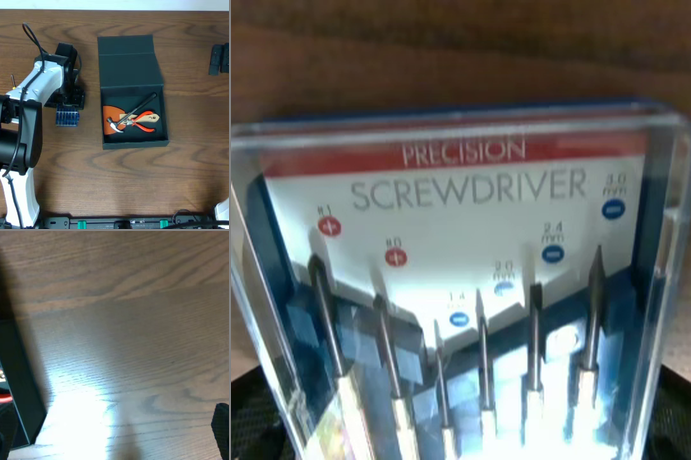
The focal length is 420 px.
The estimated depth of the spot at pixel (451, 31) from the camera is 0.064 m.
The camera is separated from the case at pixel (468, 257) by 0.072 m.
From where the picture was taken, the spot at pixel (573, 359) is about 0.079 m away.
A string stretched from the spot at pixel (664, 424) to the case at pixel (468, 257) would measure 0.050 m.
The range from the camera to the spot at pixel (590, 57) is 0.065 m.
The spot at pixel (655, 137) sits 0.066 m from the camera.
